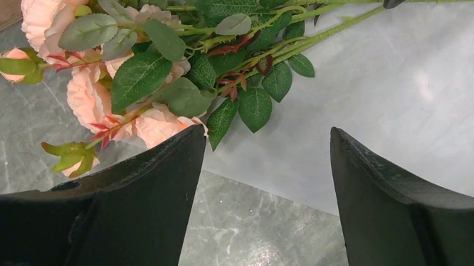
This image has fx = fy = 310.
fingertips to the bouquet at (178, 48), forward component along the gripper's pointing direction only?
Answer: Looks like 9.3 cm.
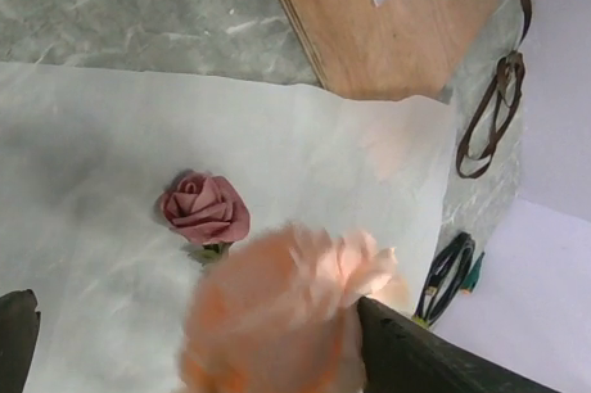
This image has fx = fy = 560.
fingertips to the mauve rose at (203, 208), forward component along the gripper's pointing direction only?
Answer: Looks like 13.5 cm.
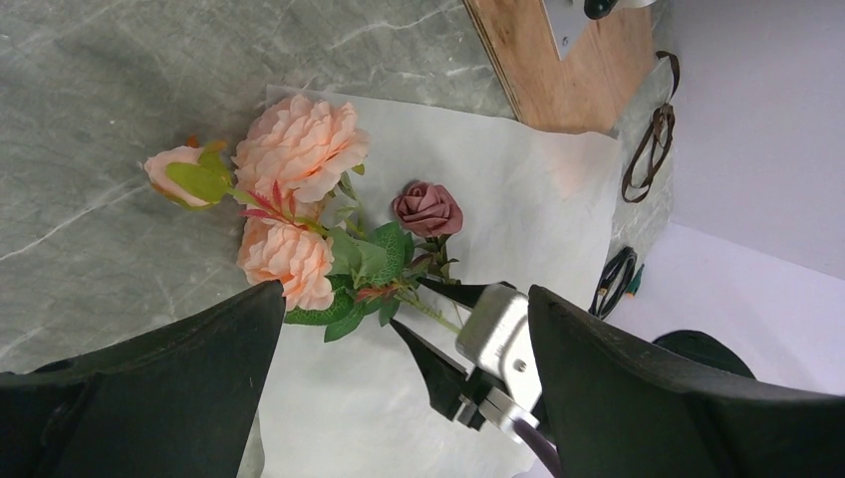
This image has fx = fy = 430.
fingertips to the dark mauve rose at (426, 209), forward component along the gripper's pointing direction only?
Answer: Looks like 13.9 cm.
